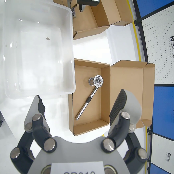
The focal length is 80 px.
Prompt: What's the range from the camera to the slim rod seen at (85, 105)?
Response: 40.4 centimeters

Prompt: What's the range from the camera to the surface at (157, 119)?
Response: 204.8 centimeters

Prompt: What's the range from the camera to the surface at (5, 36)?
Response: 23.1 centimeters

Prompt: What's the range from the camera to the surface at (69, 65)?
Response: 29.3 centimeters

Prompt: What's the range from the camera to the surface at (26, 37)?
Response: 26.6 centimeters

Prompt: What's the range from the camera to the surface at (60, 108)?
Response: 34.9 centimeters

